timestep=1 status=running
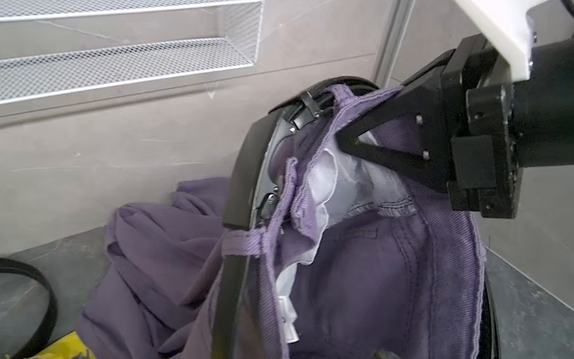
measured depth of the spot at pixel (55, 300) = 431 millimetres
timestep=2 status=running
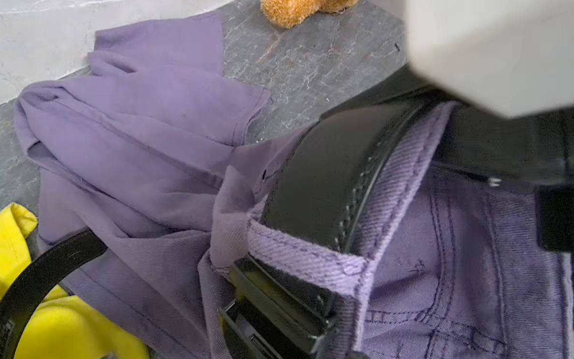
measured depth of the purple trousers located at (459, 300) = 192 millimetres
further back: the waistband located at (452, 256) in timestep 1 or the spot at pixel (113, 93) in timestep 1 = the spot at pixel (113, 93) in timestep 1
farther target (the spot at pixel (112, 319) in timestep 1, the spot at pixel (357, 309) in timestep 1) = the spot at pixel (112, 319) in timestep 1
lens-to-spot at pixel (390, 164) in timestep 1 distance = 226 millimetres
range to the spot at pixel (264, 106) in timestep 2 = 486 millimetres
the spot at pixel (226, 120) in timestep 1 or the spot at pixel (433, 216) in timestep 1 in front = the spot at pixel (433, 216) in timestep 1
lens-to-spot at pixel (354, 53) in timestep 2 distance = 584 millimetres
